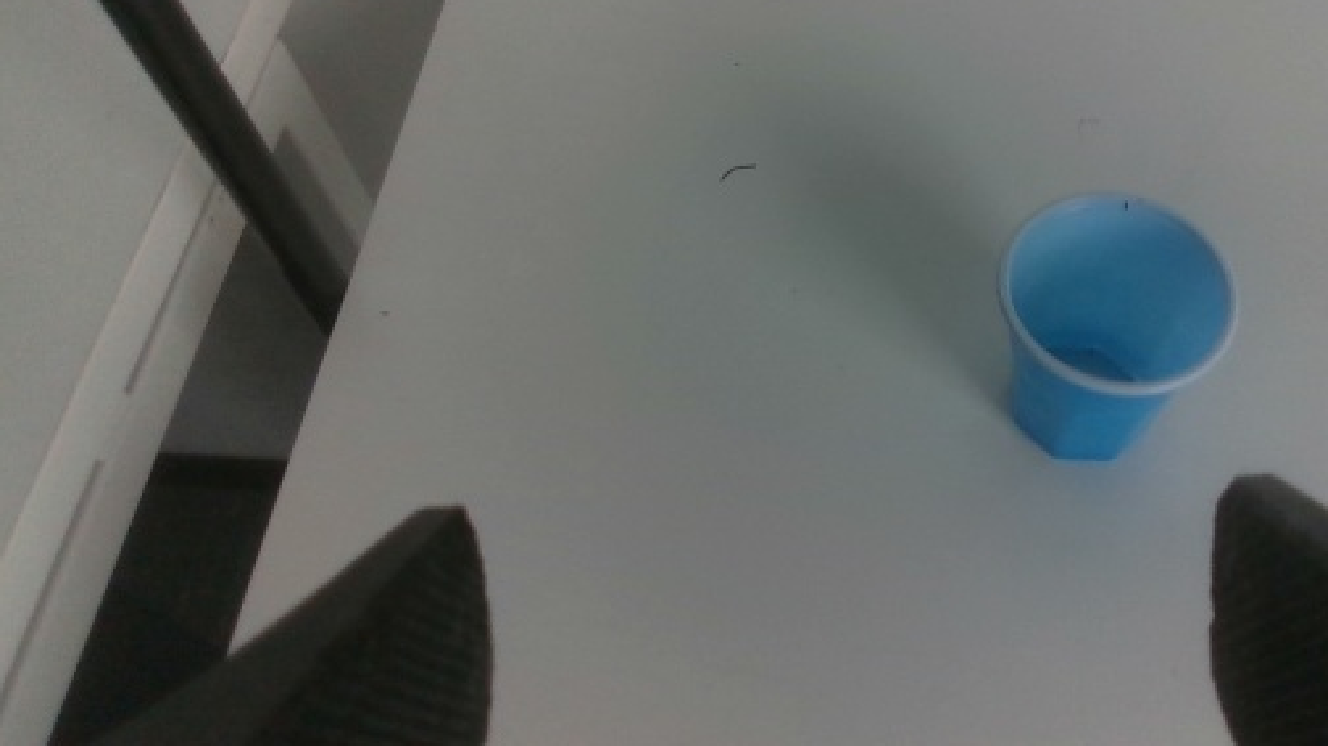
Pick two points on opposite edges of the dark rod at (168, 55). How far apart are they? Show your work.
True span ~ 1.9 cm
Edge pixels: (146, 71), (200, 34)
Span in pixels = sqrt((200 - 146)**2 + (71 - 34)**2) = 65 px
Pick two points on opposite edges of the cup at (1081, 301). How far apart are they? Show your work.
True span ~ 6.7 cm
Edge pixels: (1018, 236), (1171, 393)
Span in pixels = sqrt((1171 - 1018)**2 + (393 - 236)**2) = 219 px
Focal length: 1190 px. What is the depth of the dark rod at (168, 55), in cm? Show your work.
Depth = focal length * true span / span in pixels = 1190 * 1.9 / 65 = 34.8 cm
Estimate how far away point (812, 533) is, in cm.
40.3
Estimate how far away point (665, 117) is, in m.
0.513
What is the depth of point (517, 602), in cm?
39.2
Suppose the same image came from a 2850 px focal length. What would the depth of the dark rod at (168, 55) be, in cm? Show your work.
Depth = focal length * true span / span in pixels = 2850 * 1.9 / 65 = 83.3 cm
